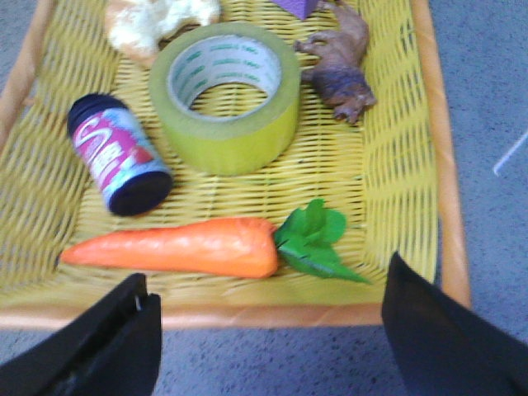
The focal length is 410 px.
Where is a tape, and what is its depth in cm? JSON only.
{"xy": [211, 55], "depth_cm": 33.1}
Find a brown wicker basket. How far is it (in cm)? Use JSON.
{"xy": [384, 169], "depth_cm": 29.6}
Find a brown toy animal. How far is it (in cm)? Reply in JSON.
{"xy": [336, 77], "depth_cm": 32.3}
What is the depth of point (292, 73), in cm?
29.7
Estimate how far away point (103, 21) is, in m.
0.359
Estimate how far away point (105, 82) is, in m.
0.347
